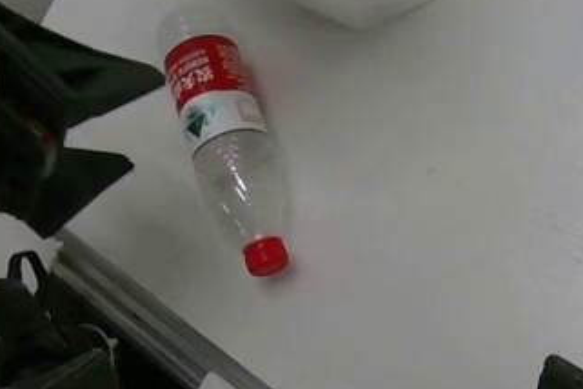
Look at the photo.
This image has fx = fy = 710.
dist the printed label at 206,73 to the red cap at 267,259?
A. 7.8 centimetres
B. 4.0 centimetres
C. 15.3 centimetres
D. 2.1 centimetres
C

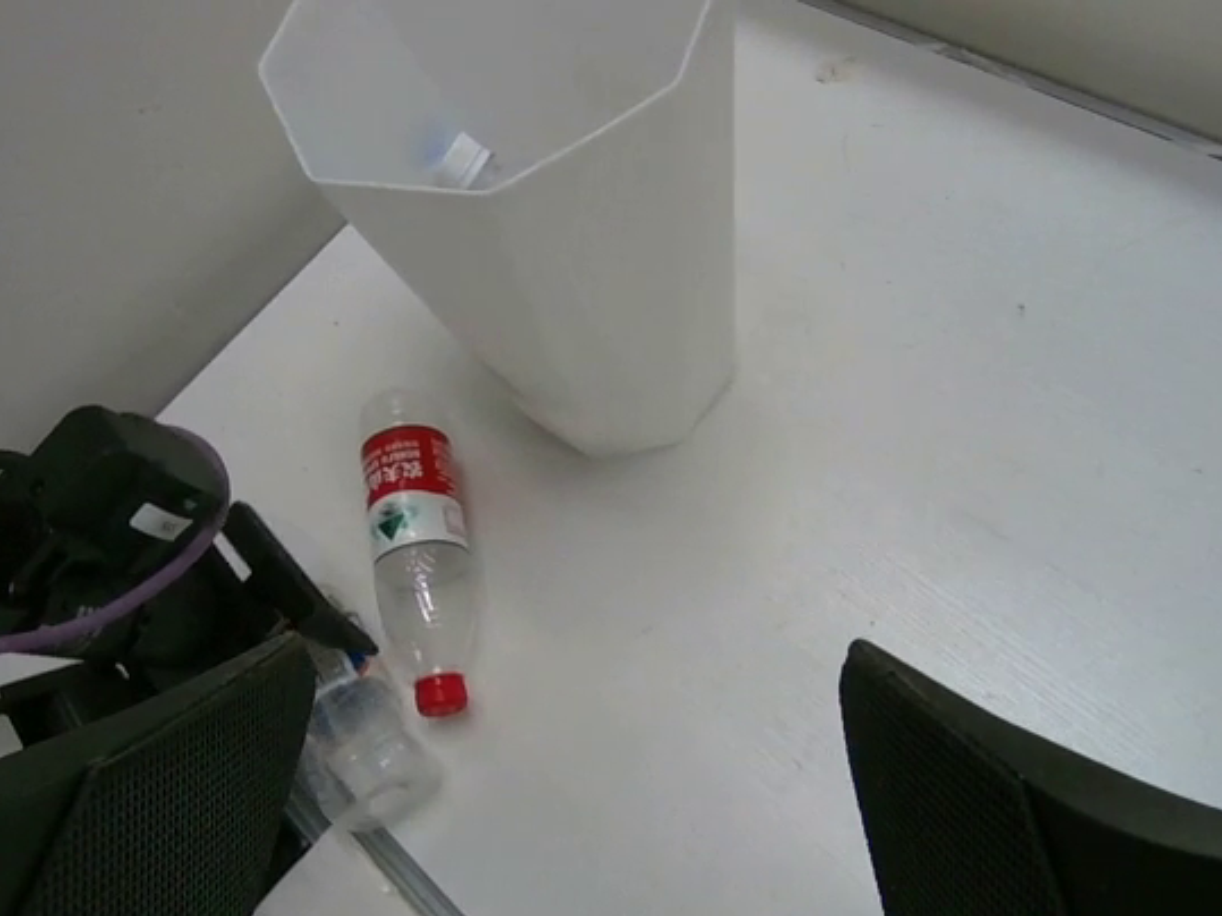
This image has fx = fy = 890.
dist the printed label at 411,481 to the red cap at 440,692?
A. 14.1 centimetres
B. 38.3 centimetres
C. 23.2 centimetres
A

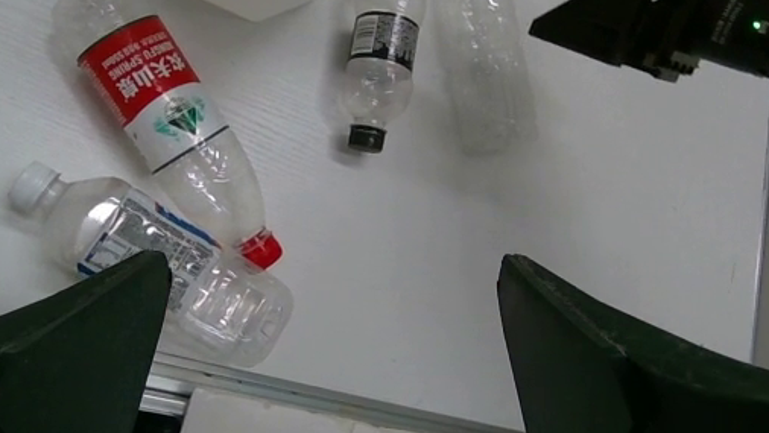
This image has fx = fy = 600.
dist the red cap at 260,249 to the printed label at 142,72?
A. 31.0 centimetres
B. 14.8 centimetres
B

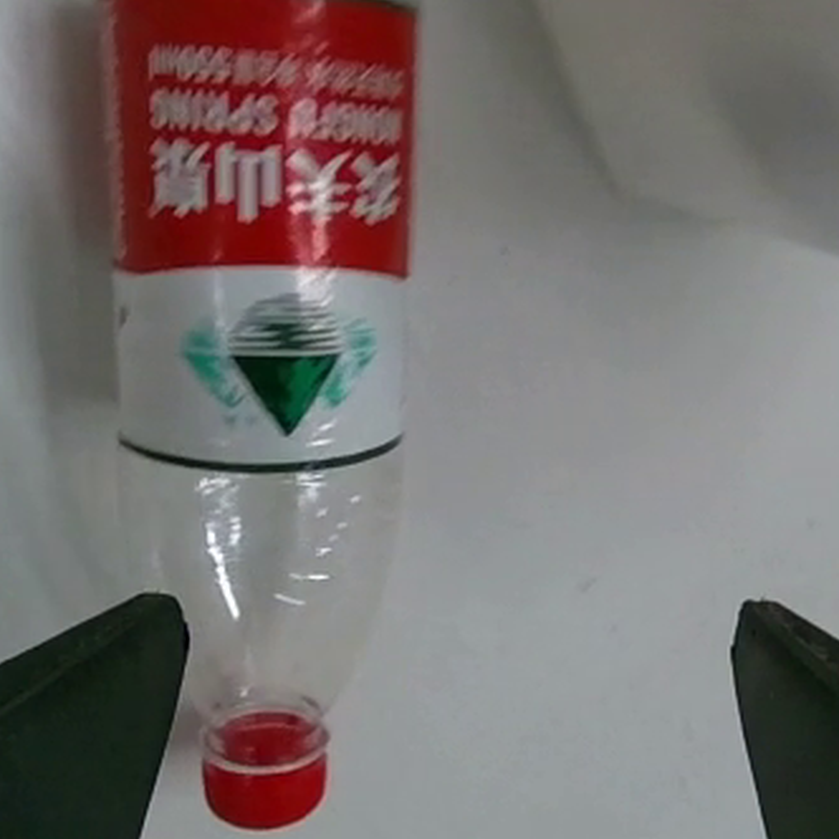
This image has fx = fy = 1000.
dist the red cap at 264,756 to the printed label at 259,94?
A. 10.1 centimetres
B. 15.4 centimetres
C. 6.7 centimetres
B

